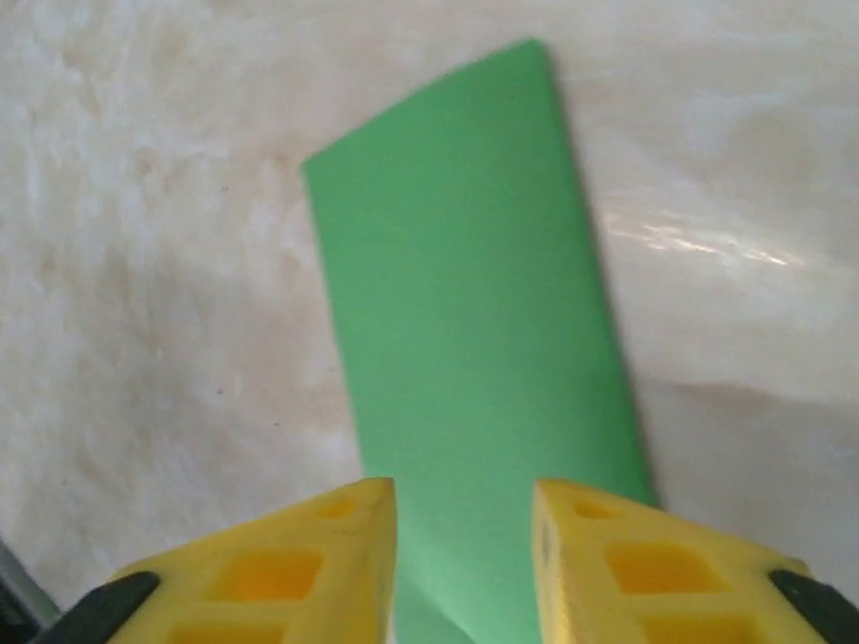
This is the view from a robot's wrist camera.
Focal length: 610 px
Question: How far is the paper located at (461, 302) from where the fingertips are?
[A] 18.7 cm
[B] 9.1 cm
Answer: B

